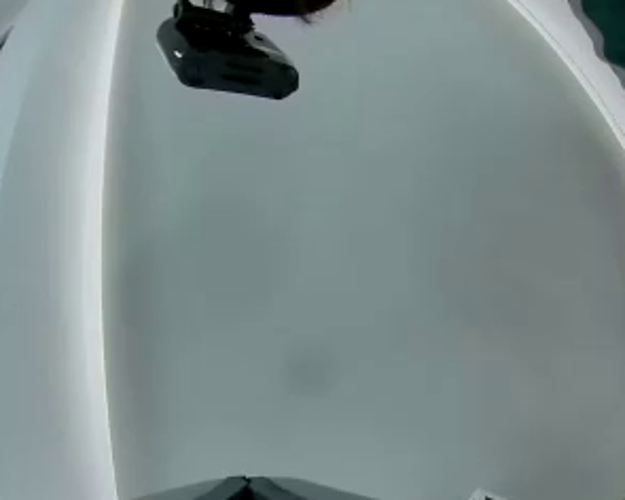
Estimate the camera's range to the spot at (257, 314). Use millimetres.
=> It's about 351 millimetres away.
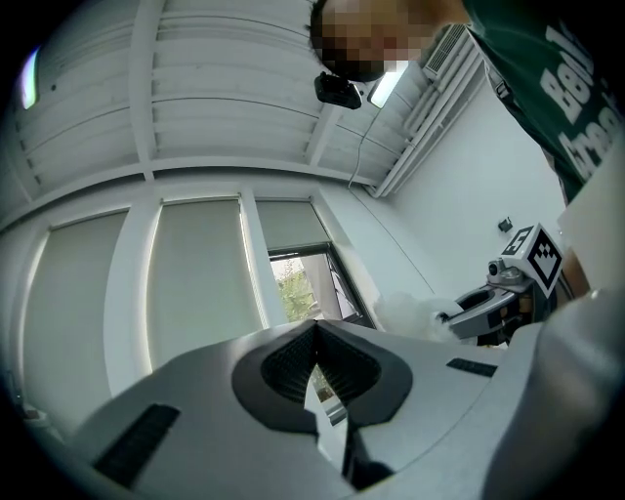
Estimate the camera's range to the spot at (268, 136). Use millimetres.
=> It's about 1222 millimetres away.
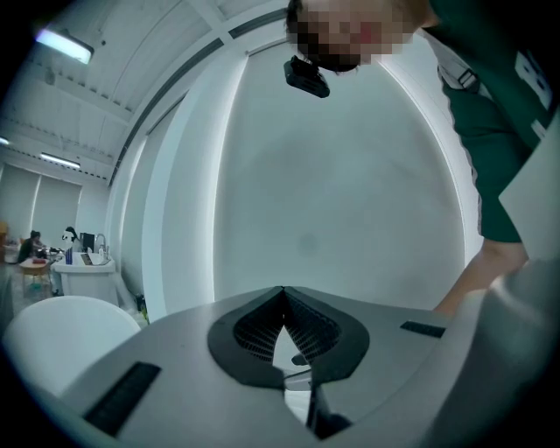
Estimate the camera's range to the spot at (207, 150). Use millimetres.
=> It's about 424 millimetres away.
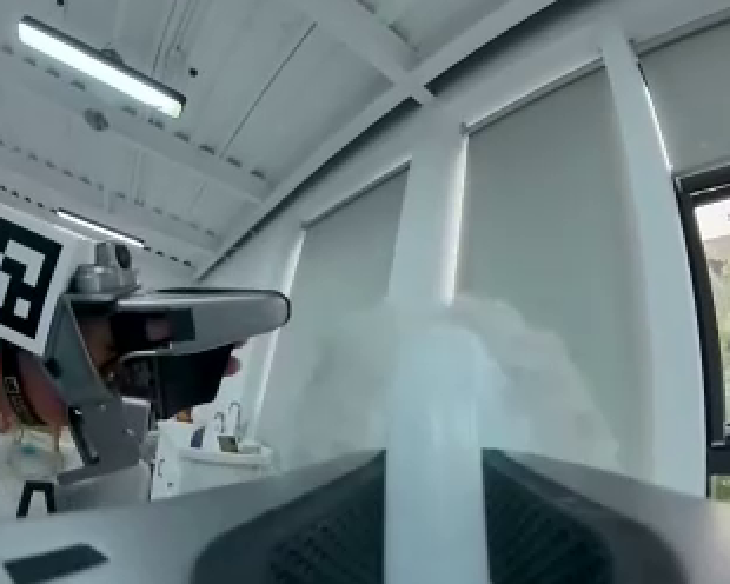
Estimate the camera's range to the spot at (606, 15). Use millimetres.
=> It's about 906 millimetres away.
